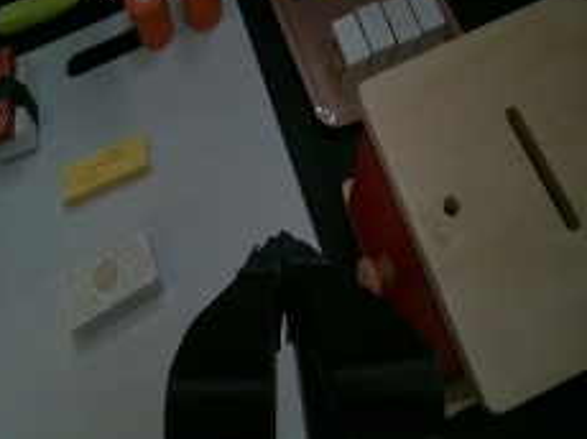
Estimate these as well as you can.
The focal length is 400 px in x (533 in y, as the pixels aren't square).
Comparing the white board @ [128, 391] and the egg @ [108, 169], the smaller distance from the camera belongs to the white board.
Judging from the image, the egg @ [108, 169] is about 74 mm long.
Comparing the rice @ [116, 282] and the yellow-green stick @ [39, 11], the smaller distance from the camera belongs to the rice.
